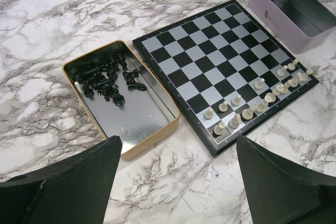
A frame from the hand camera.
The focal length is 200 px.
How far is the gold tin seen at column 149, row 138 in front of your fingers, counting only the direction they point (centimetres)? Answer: Roughly 8.6 cm
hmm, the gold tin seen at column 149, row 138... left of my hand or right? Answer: Left
